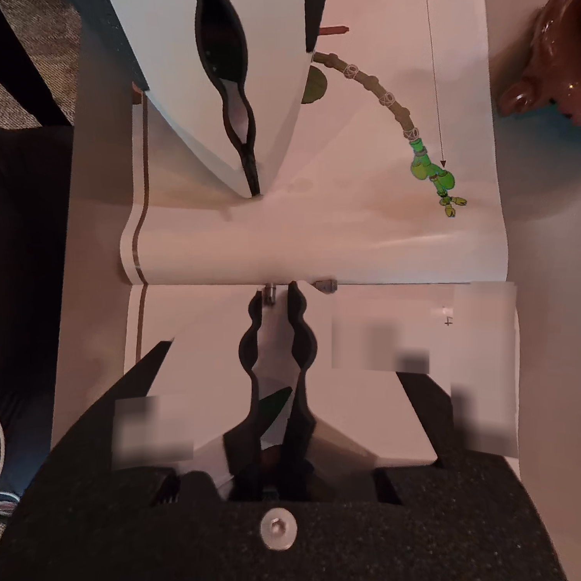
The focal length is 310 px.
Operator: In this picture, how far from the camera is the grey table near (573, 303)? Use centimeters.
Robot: 14.8 centimeters.
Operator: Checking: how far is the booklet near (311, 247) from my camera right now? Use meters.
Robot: 0.152 meters.
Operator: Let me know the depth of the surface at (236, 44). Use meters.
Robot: 0.147 meters.
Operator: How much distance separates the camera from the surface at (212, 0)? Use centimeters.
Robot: 12.8 centimeters.
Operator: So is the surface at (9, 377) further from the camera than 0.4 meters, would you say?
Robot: No.
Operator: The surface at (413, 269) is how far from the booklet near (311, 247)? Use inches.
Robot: 1.9 inches.
